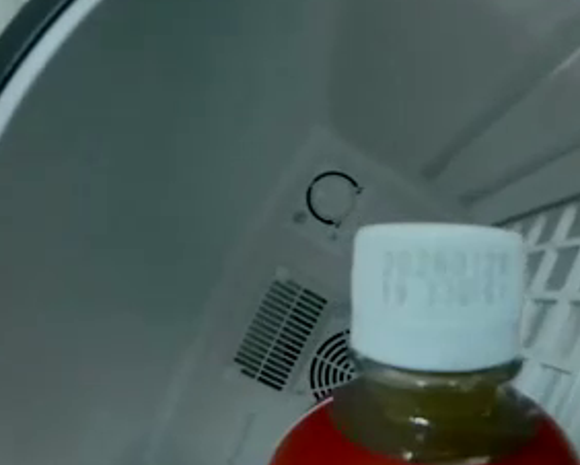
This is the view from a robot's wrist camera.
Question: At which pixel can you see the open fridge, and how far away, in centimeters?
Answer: (142, 235), 27.1 cm

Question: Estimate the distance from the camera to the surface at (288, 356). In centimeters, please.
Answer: 25.7

